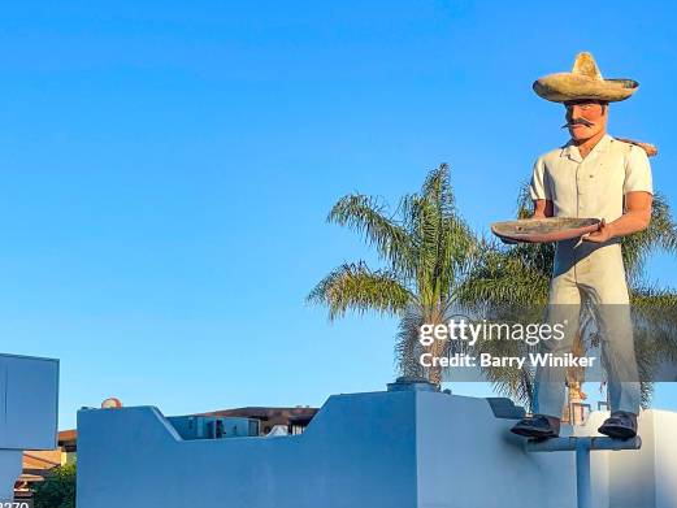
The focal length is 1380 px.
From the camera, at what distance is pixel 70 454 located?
56.6m

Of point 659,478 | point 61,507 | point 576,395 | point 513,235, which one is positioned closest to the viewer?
point 513,235

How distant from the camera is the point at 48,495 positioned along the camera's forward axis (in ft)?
150

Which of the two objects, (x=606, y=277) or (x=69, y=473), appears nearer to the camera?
(x=606, y=277)

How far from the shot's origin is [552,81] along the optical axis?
11.5m

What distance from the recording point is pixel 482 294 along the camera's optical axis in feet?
73.7

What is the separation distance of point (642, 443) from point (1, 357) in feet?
21.6

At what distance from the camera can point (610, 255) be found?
11.7m

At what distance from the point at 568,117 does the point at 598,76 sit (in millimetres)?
442

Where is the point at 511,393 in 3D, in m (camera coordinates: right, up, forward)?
(2.80, -2.25, 22.31)

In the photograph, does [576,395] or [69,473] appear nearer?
[576,395]

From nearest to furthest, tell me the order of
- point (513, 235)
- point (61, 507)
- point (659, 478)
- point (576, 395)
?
point (513, 235) → point (659, 478) → point (576, 395) → point (61, 507)

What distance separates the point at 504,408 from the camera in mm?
12916

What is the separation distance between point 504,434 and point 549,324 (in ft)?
4.59

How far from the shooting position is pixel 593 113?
11655 mm

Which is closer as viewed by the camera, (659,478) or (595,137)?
(595,137)

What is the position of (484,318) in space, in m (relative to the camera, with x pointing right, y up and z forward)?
(2.38, -1.06, 22.53)

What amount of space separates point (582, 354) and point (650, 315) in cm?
1190

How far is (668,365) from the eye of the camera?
23.9 metres

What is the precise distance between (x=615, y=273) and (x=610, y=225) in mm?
571

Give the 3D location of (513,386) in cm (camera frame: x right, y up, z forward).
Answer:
(279, -211, 2191)

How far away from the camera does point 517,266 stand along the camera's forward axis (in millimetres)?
22966

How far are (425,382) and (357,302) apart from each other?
10.4 m
